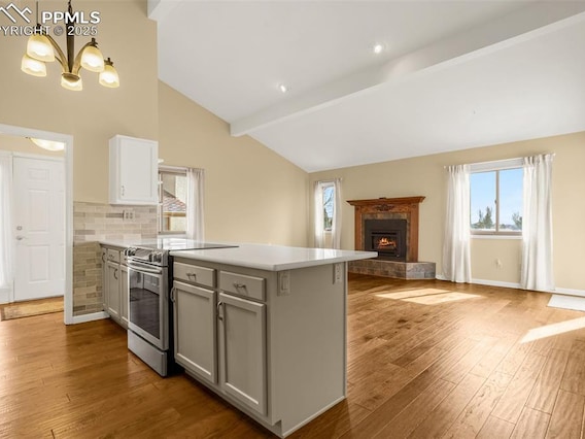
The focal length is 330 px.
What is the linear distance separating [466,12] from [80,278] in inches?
201

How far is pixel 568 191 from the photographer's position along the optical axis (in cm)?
491

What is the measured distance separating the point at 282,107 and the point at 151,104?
2.27m

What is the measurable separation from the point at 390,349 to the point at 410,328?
69 centimetres

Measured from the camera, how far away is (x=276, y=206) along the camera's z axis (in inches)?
313

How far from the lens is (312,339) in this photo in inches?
72.7

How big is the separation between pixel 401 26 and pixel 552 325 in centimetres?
371

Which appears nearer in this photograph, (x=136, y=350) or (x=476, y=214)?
(x=136, y=350)

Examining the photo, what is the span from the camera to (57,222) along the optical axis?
492 cm

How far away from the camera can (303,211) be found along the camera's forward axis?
8644mm

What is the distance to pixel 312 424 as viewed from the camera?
1796 millimetres

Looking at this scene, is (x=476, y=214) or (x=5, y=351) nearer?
(x=5, y=351)

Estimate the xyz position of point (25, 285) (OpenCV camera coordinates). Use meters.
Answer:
(-3.75, 0.93, 4.68)

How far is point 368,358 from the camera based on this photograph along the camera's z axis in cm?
267

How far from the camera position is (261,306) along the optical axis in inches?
65.0

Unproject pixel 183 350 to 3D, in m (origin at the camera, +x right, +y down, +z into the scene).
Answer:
(-0.74, 0.90, 2.25)

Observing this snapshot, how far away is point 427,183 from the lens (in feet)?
21.3

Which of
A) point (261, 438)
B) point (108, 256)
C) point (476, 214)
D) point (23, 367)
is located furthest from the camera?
point (476, 214)

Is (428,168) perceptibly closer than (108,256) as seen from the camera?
No

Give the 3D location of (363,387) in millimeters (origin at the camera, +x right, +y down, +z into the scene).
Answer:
(477, 1135, 2183)

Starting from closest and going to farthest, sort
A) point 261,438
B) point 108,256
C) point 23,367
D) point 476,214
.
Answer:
1. point 261,438
2. point 23,367
3. point 108,256
4. point 476,214

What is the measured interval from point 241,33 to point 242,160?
3.14m

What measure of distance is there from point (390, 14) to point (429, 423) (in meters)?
3.85
